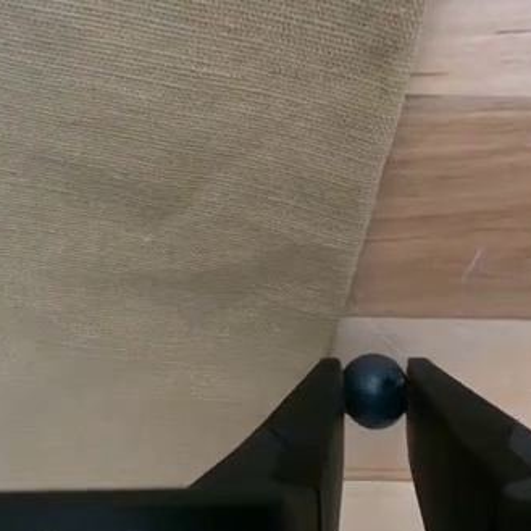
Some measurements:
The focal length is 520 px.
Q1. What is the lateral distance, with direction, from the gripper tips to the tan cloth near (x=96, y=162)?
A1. 5.1 centimetres left.

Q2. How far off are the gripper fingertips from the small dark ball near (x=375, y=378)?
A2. Approx. 0.8 centimetres.

